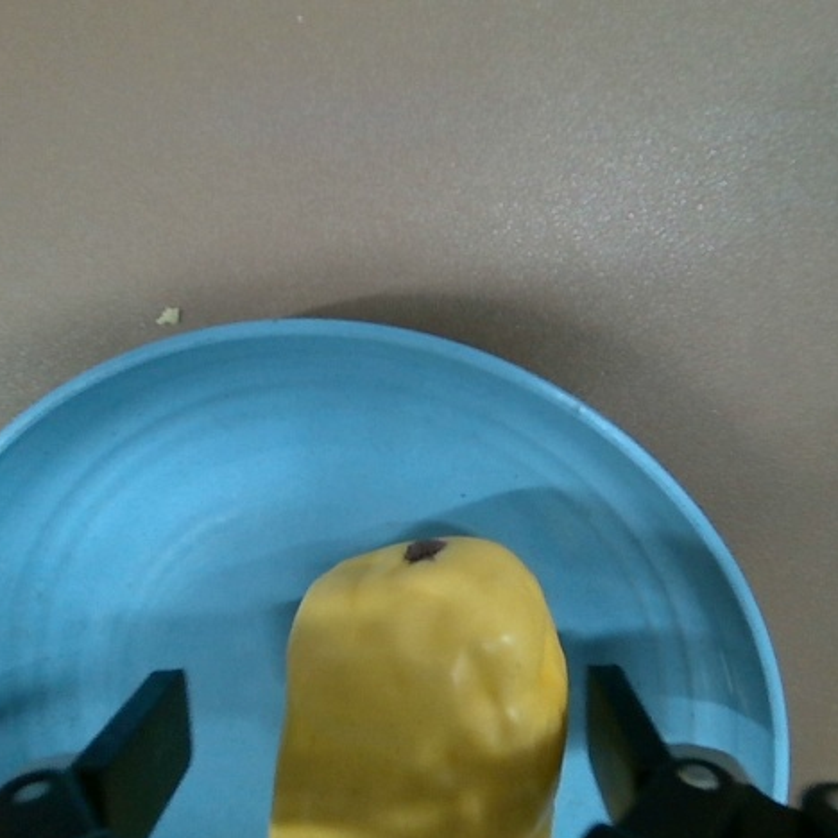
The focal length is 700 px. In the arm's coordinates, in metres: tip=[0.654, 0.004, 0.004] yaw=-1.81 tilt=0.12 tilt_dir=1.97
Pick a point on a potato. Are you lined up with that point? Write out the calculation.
Potato: at (425, 697)
Going straight down, the gripper lands at: (388, 684)
Gap right in the image: about 0.013 m
Gap up in the image: about 0.019 m
Image right, in the arm's axes = (cos(yaw), sin(yaw)) = (cos(-1.81), sin(-1.81)) = (-0.237, -0.972)
Image up, in the arm's axes = (-sin(yaw), cos(yaw)) = (0.972, -0.237)
Move = gap right * image right + gap up * image up = 0.013 * (-0.237, -0.972) + 0.019 * (0.972, -0.237) = (0.015, -0.017) m
New position = tip + move = (0.654, 0.004) + (0.015, -0.017) = (0.669, -0.013) m
Distance to move = sqrt(0.015^2 + (-0.017)^2) = 0.023 m
Lined up (within 0.02 m)? 0.023 >= 0.02, so no
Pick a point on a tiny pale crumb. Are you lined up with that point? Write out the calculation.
Tiny pale crumb: at (167, 317)
Going straight down, the gripper lands at: (388, 684)
Gap right in the image: about -0.050 m
Gap up in the image: about 0.087 m
Image right, in the arm's axes = (cos(yaw), sin(yaw)) = (cos(-1.81), sin(-1.81)) = (-0.237, -0.972)
Image up, in the arm's axes = (-sin(yaw), cos(yaw)) = (0.972, -0.237)
Move = gap right * image right + gap up * image up = -0.050 * (-0.237, -0.972) + 0.087 * (0.972, -0.237) = (0.096, 0.028) m
New position = tip + move = (0.654, 0.004) + (0.096, 0.028) = (0.750, 0.032) m
Distance to move = sqrt(0.096^2 + 0.028^2) = 0.100 m
Lined up (within 0.02 m)? 0.100 >= 0.02, so no
